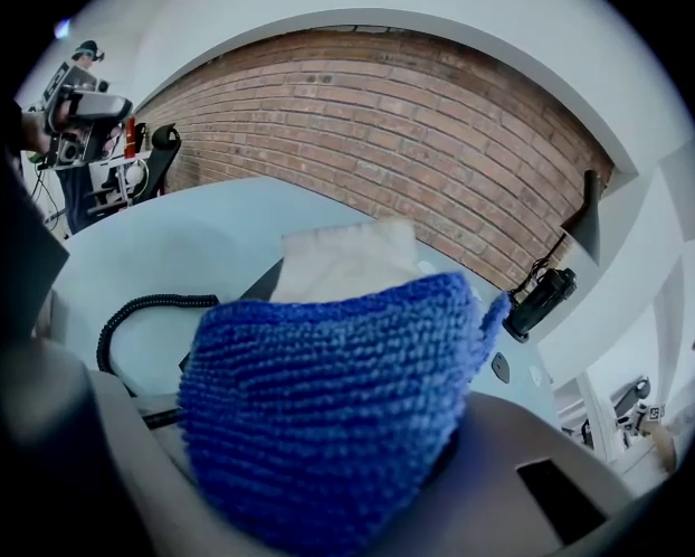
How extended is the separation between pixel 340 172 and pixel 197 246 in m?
0.521

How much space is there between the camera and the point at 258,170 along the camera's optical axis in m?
0.678

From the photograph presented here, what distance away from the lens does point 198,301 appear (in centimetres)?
15.4

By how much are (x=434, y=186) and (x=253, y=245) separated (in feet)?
1.766

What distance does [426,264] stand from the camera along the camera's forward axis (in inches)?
16.98

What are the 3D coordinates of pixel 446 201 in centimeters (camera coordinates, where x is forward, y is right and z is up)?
(47.2, 32.0, 24.8)

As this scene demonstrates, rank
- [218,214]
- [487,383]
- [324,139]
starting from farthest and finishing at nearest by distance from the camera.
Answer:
[324,139], [218,214], [487,383]

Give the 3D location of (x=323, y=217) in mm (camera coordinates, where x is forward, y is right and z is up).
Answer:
(470, -70, 177)

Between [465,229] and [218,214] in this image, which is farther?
[465,229]

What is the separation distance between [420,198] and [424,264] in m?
0.241

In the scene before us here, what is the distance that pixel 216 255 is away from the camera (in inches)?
9.27

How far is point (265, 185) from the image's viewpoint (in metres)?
0.560

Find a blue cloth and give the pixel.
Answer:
(326,407)

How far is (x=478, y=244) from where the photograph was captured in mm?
488

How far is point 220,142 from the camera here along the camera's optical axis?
0.671 m

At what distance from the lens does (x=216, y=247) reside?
0.248m

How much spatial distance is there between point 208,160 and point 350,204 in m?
1.036

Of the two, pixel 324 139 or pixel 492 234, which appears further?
pixel 324 139
